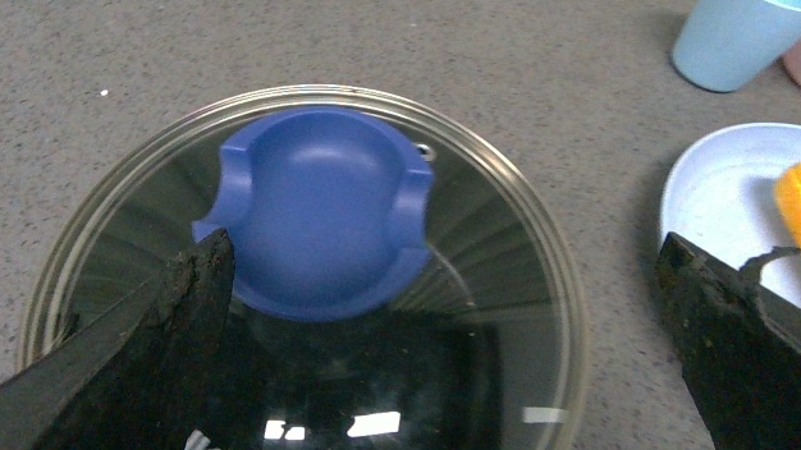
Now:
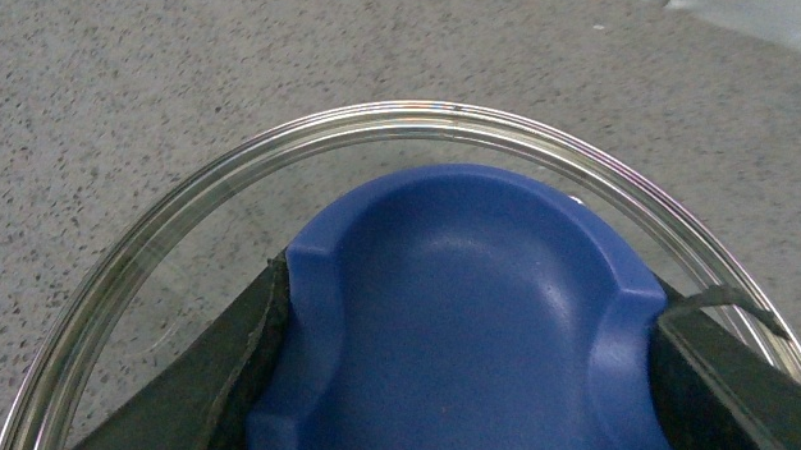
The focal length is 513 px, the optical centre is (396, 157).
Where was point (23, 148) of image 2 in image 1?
out of view
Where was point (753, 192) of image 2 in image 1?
[257, 17]
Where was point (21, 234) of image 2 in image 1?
out of view
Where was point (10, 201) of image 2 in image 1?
out of view
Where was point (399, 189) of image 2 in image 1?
moved
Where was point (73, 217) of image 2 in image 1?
out of view
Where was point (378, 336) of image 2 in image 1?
moved
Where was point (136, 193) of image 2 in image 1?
out of view
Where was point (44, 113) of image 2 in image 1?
out of view
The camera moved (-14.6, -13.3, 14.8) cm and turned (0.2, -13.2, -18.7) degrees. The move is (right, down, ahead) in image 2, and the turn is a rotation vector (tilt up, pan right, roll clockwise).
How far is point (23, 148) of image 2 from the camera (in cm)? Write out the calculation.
Same point in image 1: out of view, so can't triangulate
Depth by eye ≈ 20.9 cm
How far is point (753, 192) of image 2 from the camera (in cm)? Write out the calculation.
Same point in image 1: (257, 17)
Lens distortion: small
Without the rotation = (257, 17) rotated by (-0.2, 13.2, 18.7) degrees = (426, 5)
Disparity in x = 426 - 753 = -327 px
Pixels from centre = 426 - 396 = 30 px
Depth = (focal length · move right - pixels from centre · move ahead) / disparity = (513 · (-14.6) - 30 · 14.8) / (-327) = (-7489.8 - 444) / (-327) = -7933.8 / (-327) = 24.3 cm
